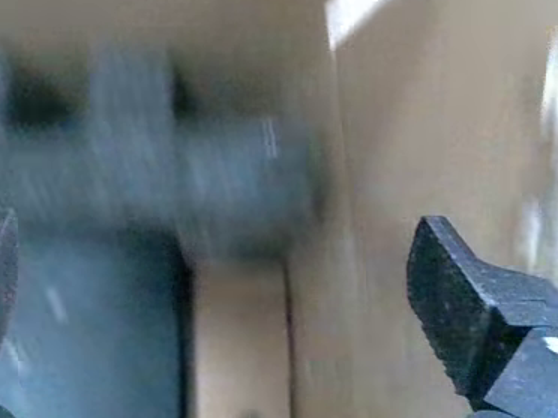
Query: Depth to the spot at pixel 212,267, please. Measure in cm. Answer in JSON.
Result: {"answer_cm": 39.8}
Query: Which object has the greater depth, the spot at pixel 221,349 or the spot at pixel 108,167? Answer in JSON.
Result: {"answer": "spot at pixel 221,349"}
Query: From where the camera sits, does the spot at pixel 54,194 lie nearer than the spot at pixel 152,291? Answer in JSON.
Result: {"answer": true}
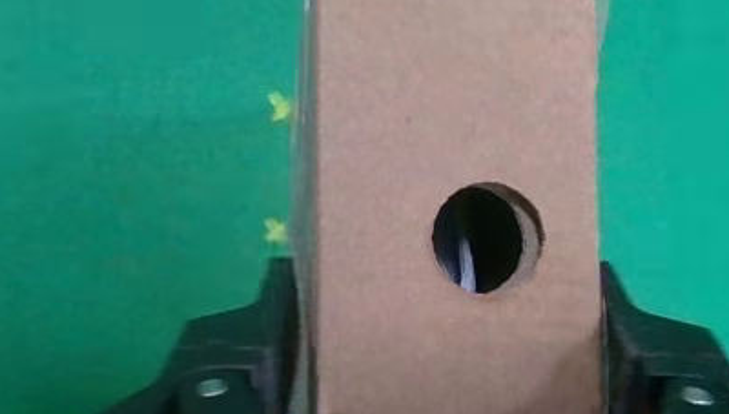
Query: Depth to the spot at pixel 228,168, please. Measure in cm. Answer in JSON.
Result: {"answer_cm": 37.6}
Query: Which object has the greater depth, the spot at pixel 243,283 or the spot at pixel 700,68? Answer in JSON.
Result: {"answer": "spot at pixel 700,68"}
